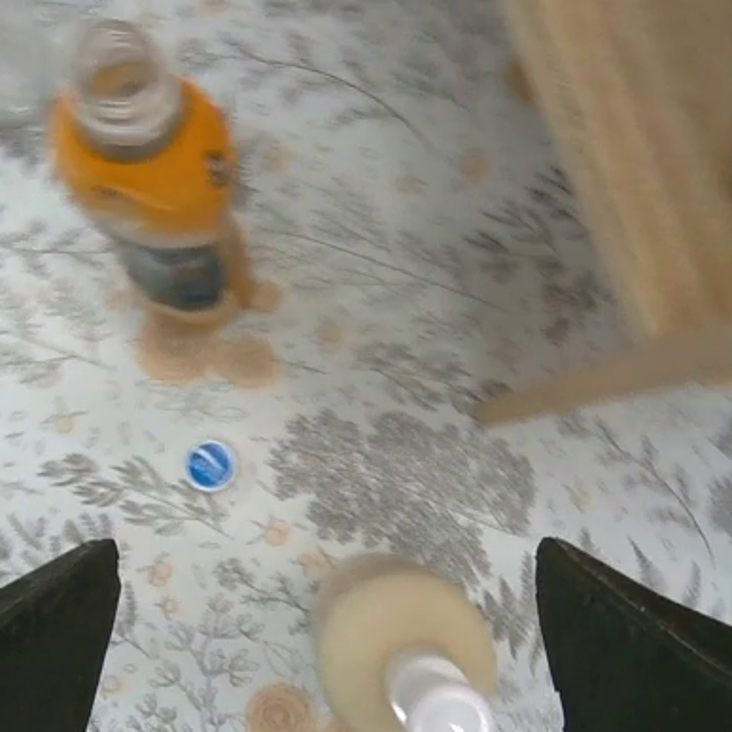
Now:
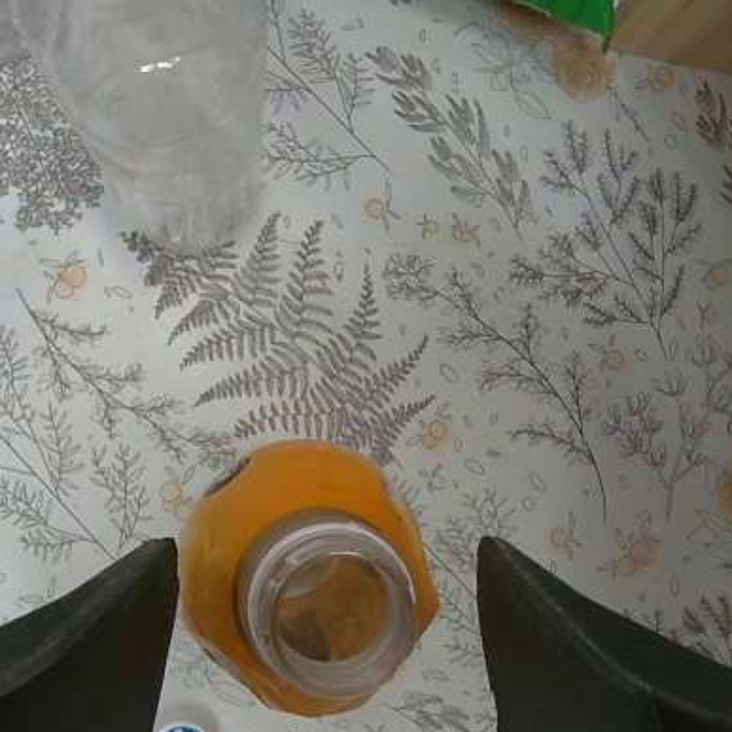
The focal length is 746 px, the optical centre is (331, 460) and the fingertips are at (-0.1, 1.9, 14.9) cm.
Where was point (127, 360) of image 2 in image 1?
[27, 218]
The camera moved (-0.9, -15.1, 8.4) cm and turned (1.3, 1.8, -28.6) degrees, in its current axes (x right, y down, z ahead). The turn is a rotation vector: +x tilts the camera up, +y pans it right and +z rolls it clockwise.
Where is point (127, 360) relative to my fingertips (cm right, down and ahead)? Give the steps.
In image 1: (27, 218)
Lens distortion: small
With the camera's turn undone = (27, 218) rotated by (-1.3, -1.8, 28.6) degrees = (153, 112)
Disparity in y = 112 − 360 = -248 px
Pixels from centre = 112 − 460 = -348 px
Depth = (focal length × move down − pixels from centre × move ahead) / disparity = (746 × (-15.1) − (-348) × 8.4) / (-248) = (-11264.6 − (-2923.2)) / (-248) = -8341.4 / (-248) = 33.6 cm
Right of the camera = (x − centre x) × depth / focal length = (127 − 331) × 33.6 / 746 = -9.2 cm
Down from the camera = (y − centre y) × depth / focal length = (360 − 460) × 33.6 / 746 = -4.5 cm
From the fingertips = (right, down, depth) − fingertips = (-9.2, -4.5, 33.6) − (-0.1, 1.9, 14.9) = (-9.1, -6.4, 18.7) cm
Is that point where the fingertips would close? no
